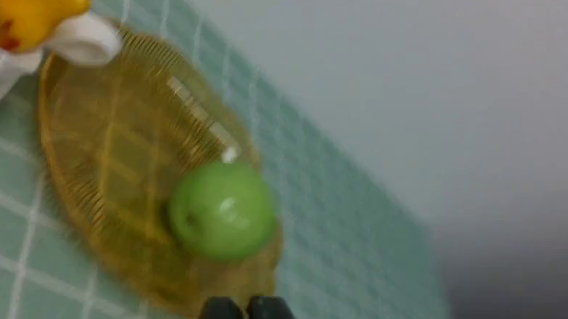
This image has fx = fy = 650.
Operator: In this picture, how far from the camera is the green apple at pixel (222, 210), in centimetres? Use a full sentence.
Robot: Along the camera's viewing axis, the green apple at pixel (222, 210) is 39.3 centimetres out.
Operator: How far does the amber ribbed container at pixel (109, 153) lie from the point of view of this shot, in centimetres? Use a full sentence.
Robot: Relative to the camera, the amber ribbed container at pixel (109, 153) sits at a depth of 40.0 centimetres.
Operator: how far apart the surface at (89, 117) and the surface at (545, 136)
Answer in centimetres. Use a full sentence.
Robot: distance from the surface at (89, 117) to the surface at (545, 136) is roughly 55.4 centimetres
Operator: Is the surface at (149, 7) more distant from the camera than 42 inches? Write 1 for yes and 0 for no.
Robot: 0
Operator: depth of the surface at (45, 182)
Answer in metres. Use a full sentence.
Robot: Along the camera's viewing axis, the surface at (45, 182) is 0.353 metres out.
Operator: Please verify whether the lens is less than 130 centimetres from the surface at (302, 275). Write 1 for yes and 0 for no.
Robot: 1
